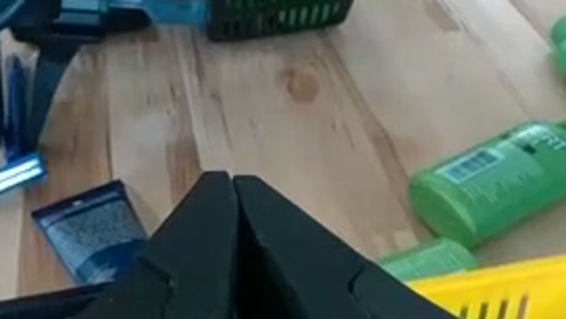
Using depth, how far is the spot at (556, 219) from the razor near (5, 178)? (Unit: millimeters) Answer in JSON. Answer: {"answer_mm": 255}
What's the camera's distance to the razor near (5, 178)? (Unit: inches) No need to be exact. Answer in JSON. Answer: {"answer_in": 12}
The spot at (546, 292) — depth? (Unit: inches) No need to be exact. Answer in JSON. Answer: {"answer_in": 9}
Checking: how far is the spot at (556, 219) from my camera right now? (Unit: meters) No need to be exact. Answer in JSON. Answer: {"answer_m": 0.33}
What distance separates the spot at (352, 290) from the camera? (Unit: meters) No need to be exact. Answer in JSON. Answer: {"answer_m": 0.07}
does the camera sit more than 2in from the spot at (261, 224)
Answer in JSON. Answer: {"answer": true}
